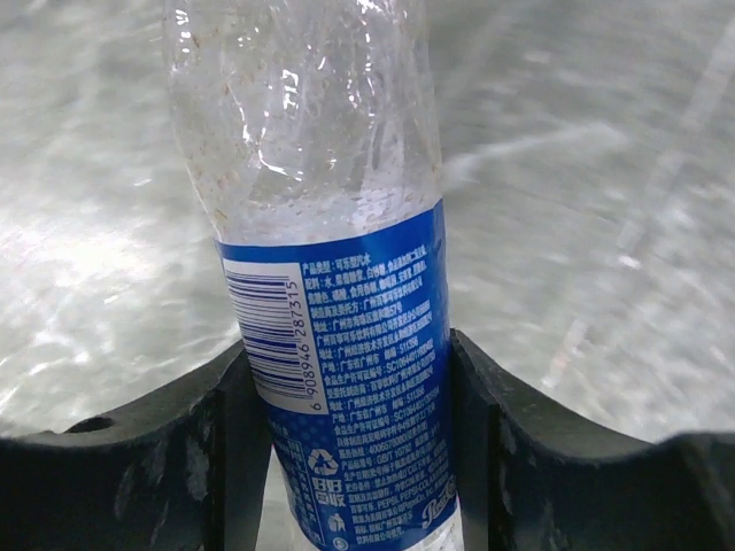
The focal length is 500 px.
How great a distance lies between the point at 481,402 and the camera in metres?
0.090

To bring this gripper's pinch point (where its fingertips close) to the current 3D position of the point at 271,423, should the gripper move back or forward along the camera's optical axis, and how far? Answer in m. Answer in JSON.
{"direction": "back", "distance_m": 0.036}

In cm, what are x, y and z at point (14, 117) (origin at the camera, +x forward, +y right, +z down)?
(19.0, -13.3, -5.9)

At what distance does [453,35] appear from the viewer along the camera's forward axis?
21.5 cm

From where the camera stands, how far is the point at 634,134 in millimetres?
251

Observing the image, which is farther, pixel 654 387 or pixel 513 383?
pixel 654 387

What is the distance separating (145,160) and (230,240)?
0.424ft

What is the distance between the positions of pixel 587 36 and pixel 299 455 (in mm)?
226

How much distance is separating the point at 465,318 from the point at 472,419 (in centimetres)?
17.1

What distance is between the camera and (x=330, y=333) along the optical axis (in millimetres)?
99

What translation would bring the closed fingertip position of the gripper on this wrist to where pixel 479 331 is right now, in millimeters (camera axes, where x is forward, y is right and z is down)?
(121, 62, 12)

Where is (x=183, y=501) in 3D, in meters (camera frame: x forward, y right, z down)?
(0.072, -0.026, 0.032)

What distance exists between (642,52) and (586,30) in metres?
0.035

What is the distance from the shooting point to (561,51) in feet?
0.747

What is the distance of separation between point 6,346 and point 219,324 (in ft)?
0.292

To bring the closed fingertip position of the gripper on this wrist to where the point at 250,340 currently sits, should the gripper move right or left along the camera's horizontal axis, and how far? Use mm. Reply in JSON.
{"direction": "left", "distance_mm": 25}

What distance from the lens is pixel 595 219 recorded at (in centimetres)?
26.3

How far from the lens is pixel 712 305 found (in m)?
0.304

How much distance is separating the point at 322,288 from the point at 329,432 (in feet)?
0.105

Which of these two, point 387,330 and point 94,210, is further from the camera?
point 94,210

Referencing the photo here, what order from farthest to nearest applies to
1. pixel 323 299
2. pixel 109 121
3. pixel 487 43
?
pixel 487 43, pixel 109 121, pixel 323 299

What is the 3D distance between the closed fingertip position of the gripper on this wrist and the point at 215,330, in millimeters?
113

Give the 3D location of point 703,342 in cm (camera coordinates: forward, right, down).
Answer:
(31.2, 21.9, 4.4)

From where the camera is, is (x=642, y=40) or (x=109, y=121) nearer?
(x=109, y=121)

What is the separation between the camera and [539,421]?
3.07 inches

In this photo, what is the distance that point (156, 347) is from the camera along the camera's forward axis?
233 millimetres

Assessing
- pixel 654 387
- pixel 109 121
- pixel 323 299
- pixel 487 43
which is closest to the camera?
pixel 323 299
